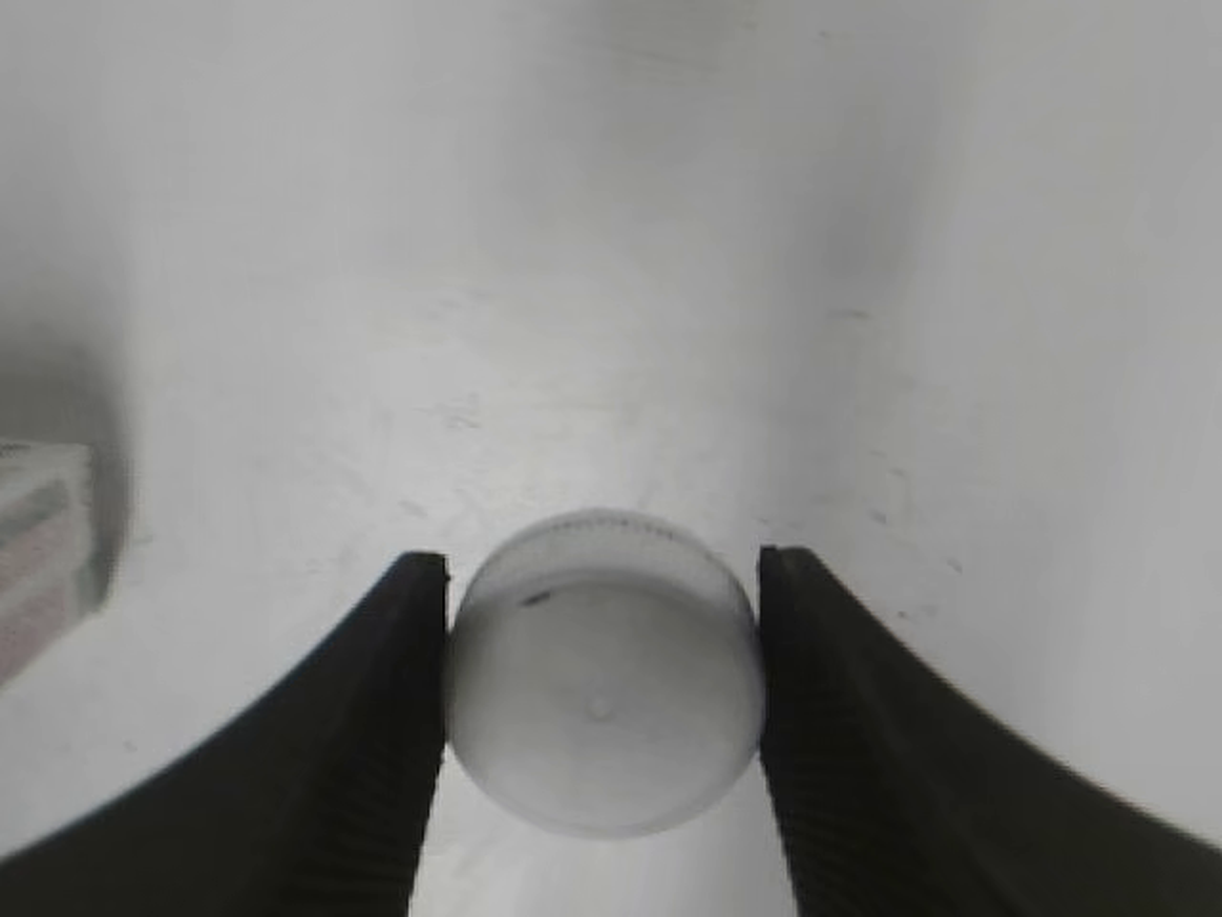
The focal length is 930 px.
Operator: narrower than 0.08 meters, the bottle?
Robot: yes
